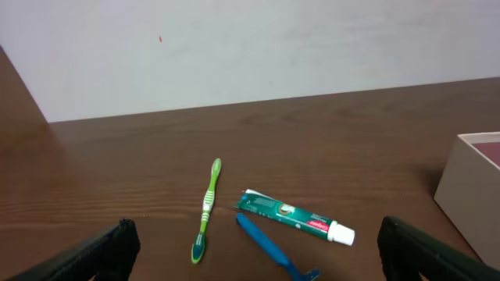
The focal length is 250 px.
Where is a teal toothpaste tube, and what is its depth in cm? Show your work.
Location: (255, 203)
Endpoints: (241, 197), (353, 238)
Apparent size = √((353 - 241)² + (238 - 197)²) = 119 px
Real size ≈ 14.1 cm
Depth = focal length × real size / apparent size = 250 × 14.1 / 119 = 29.6 cm
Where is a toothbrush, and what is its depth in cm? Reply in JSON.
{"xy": [198, 245], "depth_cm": 27.5}
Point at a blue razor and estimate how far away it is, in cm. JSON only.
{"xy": [259, 237], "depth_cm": 26.8}
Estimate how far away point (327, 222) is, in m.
0.271
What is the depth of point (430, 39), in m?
0.535
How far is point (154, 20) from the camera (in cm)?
51.1
